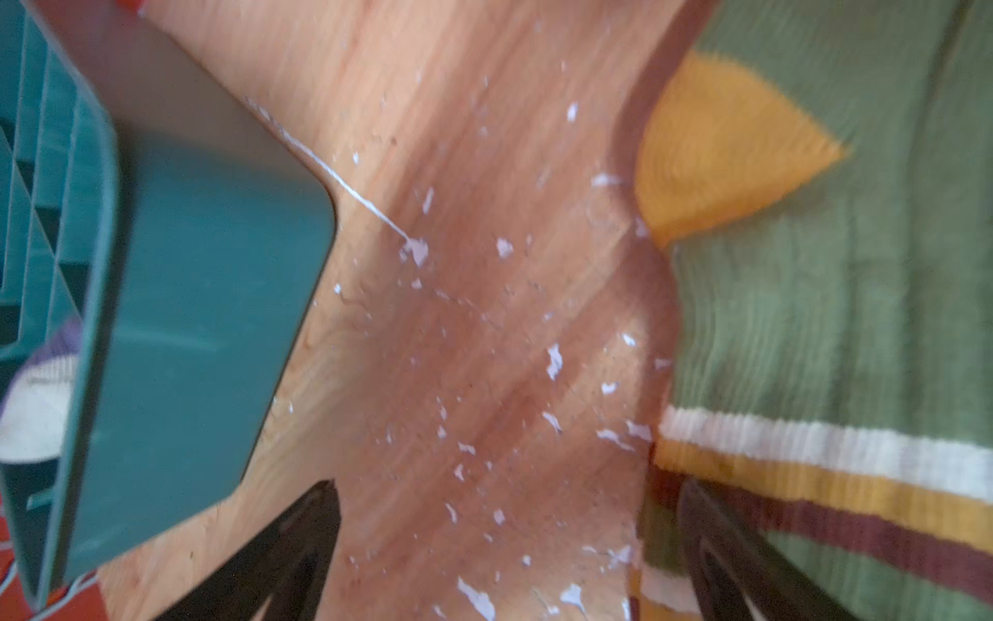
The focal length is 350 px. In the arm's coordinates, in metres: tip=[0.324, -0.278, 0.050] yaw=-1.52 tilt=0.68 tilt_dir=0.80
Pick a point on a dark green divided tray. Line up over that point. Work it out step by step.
Dark green divided tray: pixel (167, 227)
Going straight down, the gripper lands at: (550, 450)
Offset right in the picture ≈ -0.110 m
Offset up in the picture ≈ 0.074 m
Picture right, in the arm's axes = (cos(yaw), sin(yaw)) = (cos(-1.52), sin(-1.52)) = (0.051, -0.999)
Picture up, in the arm's axes = (-sin(yaw), cos(yaw)) = (0.999, 0.051)
Move = offset right × picture right + offset up × picture up = -0.110 × (0.051, -0.999) + 0.074 × (0.999, 0.051) = (0.068, 0.114) m
New position = tip + move = (0.324, -0.278) + (0.068, 0.114) = (0.392, -0.164) m
Length of the move = √(0.068² + 0.114²) = 0.133 m
Lined up before the move (within 0.02 m)? 0.133 ≥ 0.02, so no
